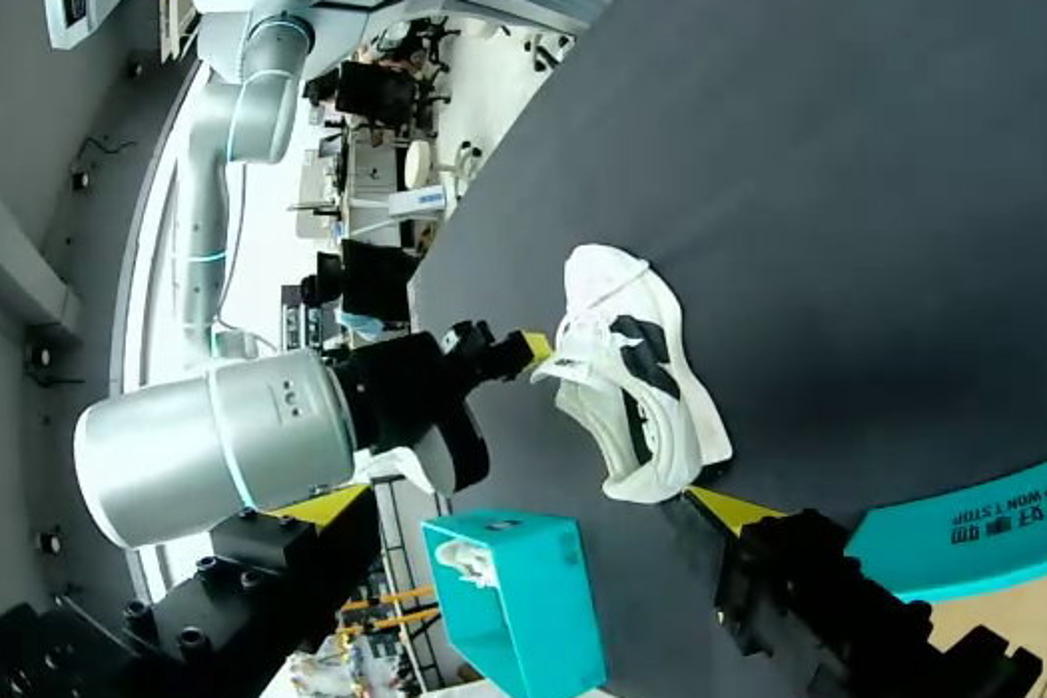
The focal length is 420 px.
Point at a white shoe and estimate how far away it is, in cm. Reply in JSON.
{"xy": [633, 389], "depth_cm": 35.6}
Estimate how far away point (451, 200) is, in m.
3.040
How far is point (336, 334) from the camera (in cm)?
310.8
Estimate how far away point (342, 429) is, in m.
0.229
